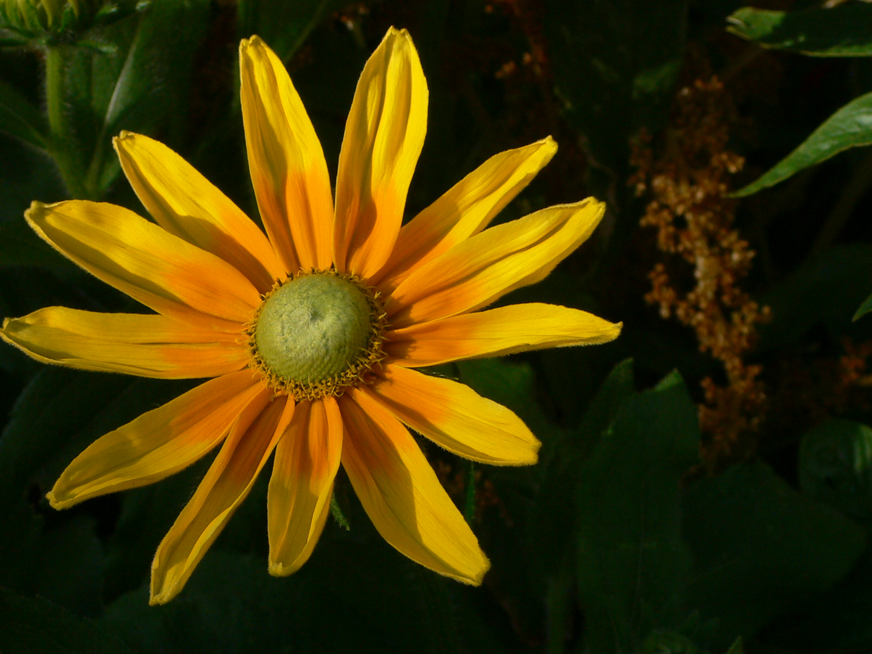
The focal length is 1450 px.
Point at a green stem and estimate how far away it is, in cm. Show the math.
Location: (59, 120)
Endpoints: (49, 46), (72, 195)
Size in the image = sqrt((72 - 49)**2 + (195 - 46)**2) = 151 px
Actual size ~ 2.8 cm
Distance from the camera = focal length * actual size / size in the image = 1450 * 2.8 / 151 = 26.9 cm
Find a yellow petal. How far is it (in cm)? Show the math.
Location: (379, 155)
Endpoints: (356, 273), (403, 30)
Size in the image = sqrt((403 - 356)**2 + (273 - 30)**2) = 248 px
Actual size ~ 4.2 cm
Distance from the camera = focal length * actual size / size in the image = 1450 * 4.2 / 248 = 24.6 cm
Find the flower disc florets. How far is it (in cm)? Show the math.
Location: (316, 334)
Endpoints: (252, 367), (377, 303)
Size in the image = sqrt((377 - 252)**2 + (367 - 303)**2) = 140 px
Actual size ~ 2.4 cm
Distance from the camera = focal length * actual size / size in the image = 1450 * 2.4 / 140 = 24.9 cm
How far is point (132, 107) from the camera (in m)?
0.29
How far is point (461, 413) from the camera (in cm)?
22.9
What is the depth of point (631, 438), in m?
0.26
